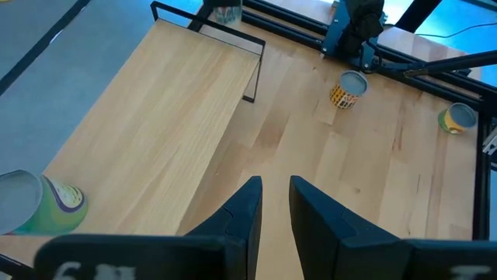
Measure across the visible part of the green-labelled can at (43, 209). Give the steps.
Physical size ~ 6.2 cm
Opposite edges: (43, 176), (43, 234)
Size in pixels = 234 - 176 = 58 px
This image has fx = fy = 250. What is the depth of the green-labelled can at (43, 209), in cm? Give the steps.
Depth = focal length * physical size / size in pixels = 250 * 6.2 / 58 = 26.7 cm
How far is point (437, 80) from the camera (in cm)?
62.4
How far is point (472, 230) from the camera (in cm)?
50.3
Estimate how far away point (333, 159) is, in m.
0.531
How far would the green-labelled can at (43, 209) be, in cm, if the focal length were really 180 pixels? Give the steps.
Depth = focal length * physical size / size in pixels = 180 * 6.2 / 58 = 19.2 cm
